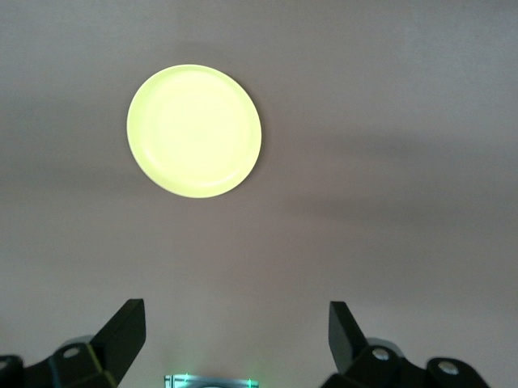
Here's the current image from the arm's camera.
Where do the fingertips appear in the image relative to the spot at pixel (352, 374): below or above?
above
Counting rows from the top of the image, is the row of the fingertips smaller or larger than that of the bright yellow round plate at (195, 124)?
larger
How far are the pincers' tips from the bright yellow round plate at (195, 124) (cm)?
approximately 33.2 cm
